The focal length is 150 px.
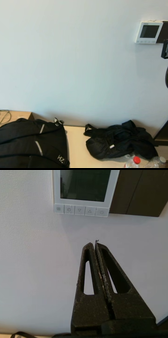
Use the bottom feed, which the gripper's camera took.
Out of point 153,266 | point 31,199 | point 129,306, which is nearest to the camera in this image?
point 129,306

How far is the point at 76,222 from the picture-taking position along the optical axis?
25.1cm

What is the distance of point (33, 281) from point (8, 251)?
109mm

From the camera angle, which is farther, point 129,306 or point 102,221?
point 102,221

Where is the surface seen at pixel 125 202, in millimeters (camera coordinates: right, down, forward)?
(58, -73, 217)

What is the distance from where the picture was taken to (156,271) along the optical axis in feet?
1.161

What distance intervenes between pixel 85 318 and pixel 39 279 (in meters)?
0.322

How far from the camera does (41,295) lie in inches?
16.79

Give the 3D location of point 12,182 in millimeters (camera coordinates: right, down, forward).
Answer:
(-103, -102, 208)

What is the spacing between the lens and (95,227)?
0.857 ft

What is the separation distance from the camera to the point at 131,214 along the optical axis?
23.3 cm

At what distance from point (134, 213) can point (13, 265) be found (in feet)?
0.893

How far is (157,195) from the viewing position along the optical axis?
0.210 m

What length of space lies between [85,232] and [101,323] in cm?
21.0

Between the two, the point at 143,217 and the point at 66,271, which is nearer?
the point at 143,217

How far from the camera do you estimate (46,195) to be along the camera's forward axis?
8.55 inches

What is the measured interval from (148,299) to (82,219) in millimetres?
335

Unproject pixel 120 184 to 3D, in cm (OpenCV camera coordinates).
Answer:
(4.7, -8.9, 19.8)

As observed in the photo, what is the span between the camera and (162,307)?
485 millimetres

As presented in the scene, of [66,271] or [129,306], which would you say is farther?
[66,271]

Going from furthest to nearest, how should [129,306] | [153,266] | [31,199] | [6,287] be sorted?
[6,287] > [153,266] > [31,199] > [129,306]

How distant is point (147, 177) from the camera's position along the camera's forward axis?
0.193 meters

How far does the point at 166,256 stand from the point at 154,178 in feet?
0.578
